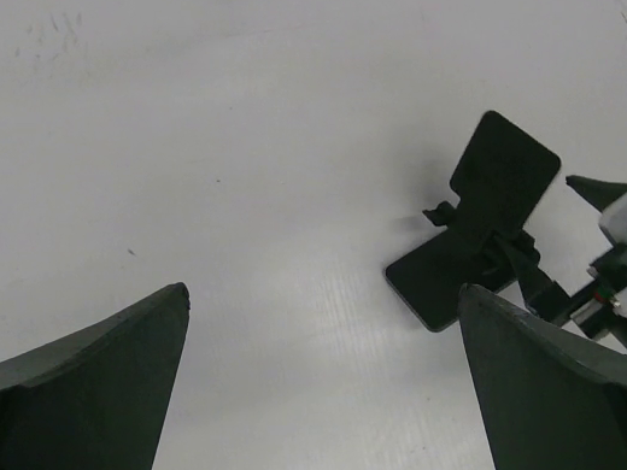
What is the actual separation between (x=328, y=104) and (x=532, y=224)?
0.214 meters

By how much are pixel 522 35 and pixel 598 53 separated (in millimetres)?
82

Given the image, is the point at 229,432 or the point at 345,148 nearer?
the point at 229,432

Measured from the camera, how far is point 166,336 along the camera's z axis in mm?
130

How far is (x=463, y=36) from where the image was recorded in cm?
44.3

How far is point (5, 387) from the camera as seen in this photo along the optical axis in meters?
0.071

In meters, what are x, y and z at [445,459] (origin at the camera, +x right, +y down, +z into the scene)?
(0.109, 0.186, 0.383)

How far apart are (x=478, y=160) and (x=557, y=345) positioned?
10.22 inches

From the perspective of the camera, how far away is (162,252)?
38.1 centimetres

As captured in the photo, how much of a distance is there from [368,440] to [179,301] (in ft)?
0.957

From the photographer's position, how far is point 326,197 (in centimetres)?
40.3

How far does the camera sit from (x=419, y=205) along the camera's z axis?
0.412 m

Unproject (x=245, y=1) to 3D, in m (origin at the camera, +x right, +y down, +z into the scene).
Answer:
(-0.060, -0.206, 0.420)

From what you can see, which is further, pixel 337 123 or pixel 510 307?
pixel 337 123

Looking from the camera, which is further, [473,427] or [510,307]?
[473,427]

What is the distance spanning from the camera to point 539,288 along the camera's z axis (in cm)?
27.8

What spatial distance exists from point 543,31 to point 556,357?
0.467 meters

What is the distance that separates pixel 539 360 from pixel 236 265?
314mm

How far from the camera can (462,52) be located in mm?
440

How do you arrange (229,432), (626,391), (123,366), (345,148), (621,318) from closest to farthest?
(626,391)
(123,366)
(621,318)
(229,432)
(345,148)

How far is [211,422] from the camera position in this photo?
0.367 meters

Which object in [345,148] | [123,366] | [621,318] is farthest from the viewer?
[345,148]

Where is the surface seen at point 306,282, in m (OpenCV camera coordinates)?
(-0.005, 0.039, 0.391)
